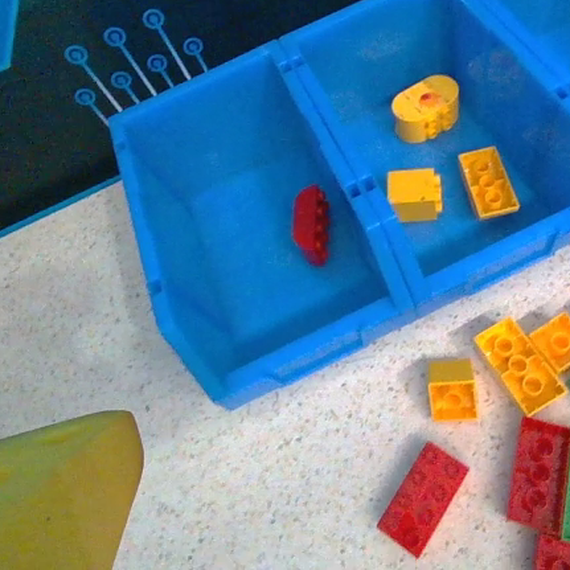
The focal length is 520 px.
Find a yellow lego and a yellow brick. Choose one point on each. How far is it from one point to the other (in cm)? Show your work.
Yellow lego: at (423, 107), depth ≈ 45.8 cm
Yellow brick: at (452, 397), depth ≈ 36.2 cm
Offset in the image plane ≈ 23.1 cm
Depth offset = 45.8 - 36.2 = 9.6 cm
Total distance = sqrt(offset in the image plane^2 + depth offset^2) = sqrt(23.1^2 + 9.6^2) = 25.0 cm
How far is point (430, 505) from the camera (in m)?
0.325
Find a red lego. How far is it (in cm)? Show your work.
Position in the image: (418, 507)
Opposite edges: (397, 541), (449, 455)
Span in pixels = sqrt((449 - 397)^2 + (541 - 455)^2) = 100 px
Real span ≈ 6.2 cm
Depth = focal length * real span / span in pixels = 520 * 6.2 / 100 = 32.2 cm
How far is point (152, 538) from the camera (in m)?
0.364
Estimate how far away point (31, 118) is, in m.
0.469
